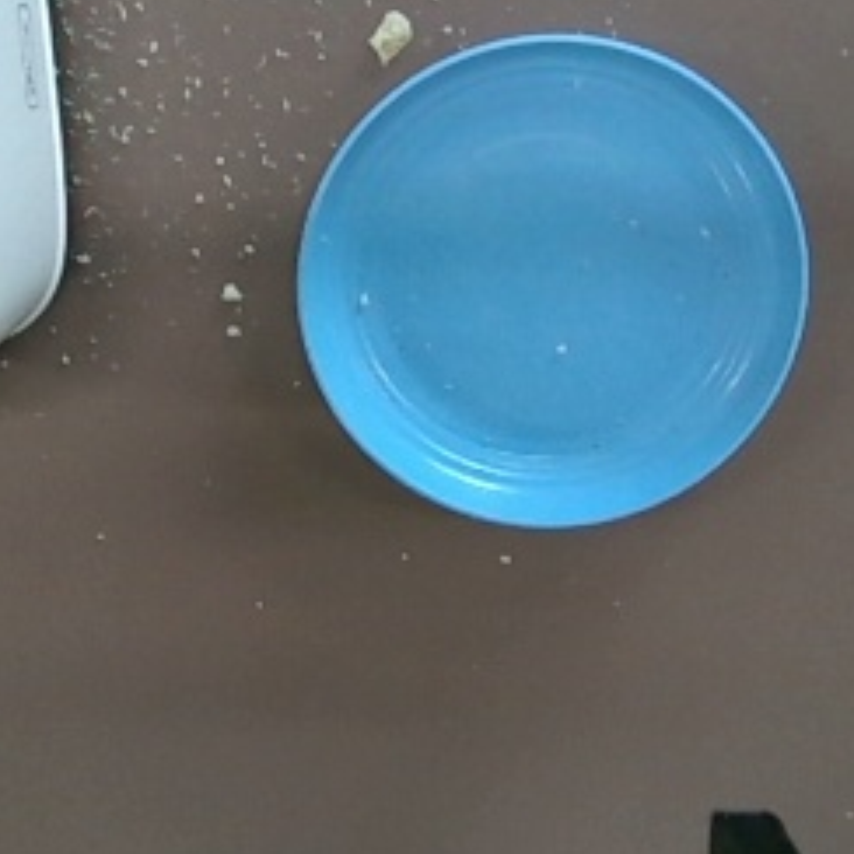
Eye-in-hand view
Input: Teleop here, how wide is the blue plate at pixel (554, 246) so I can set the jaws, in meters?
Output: 0.197 meters
